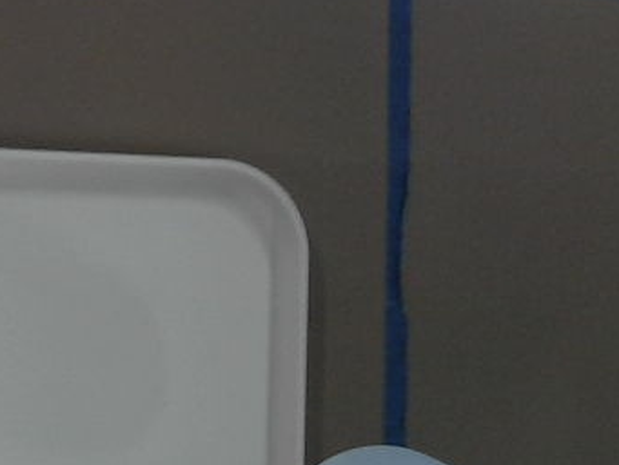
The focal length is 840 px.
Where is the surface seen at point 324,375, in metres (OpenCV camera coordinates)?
(0.006, 0.056, 0.331)

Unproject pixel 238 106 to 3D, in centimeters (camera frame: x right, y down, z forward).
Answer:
(-2.8, -4.9, 32.9)

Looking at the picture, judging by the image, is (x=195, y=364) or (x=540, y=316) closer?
(x=195, y=364)

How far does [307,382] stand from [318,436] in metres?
0.02

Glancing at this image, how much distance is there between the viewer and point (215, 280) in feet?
1.05

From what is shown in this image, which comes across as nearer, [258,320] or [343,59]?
[258,320]

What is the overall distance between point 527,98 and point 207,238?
151 millimetres

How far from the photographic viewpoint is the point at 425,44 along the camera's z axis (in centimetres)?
35.7

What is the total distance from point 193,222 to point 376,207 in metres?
0.07

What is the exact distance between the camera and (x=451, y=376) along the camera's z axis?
348mm

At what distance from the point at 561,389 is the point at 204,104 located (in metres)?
0.19

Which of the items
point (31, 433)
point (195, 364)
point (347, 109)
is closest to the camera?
point (31, 433)

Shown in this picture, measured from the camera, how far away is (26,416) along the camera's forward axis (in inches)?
11.54

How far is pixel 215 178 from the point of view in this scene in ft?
1.05

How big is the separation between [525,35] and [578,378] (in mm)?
147

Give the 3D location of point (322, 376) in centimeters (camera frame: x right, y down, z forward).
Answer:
(0.5, 5.6, 33.1)

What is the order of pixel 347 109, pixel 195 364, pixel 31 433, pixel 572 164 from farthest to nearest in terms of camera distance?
pixel 572 164, pixel 347 109, pixel 195 364, pixel 31 433

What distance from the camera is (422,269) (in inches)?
13.70

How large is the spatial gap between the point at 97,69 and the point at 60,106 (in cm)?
2.0

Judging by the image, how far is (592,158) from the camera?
0.38 meters

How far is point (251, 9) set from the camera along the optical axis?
334 millimetres

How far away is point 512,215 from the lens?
363 millimetres

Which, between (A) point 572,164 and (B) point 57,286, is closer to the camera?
(B) point 57,286
